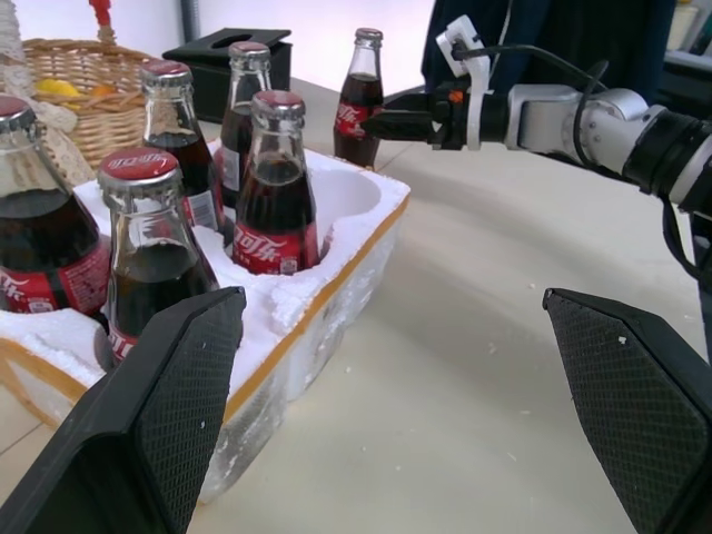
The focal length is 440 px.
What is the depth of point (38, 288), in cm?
21.5
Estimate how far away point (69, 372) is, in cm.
19.6
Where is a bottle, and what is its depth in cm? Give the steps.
Position in the image: (275, 225)
Endpoints: (275, 90), (275, 273)
Span in pixels = 273 − 90 = 183 px
Real span ≈ 10.5 cm
Depth = focal length × real span ÷ span in pixels = 440 × 10.5 ÷ 183 = 25.2 cm
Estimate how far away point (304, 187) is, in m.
0.26
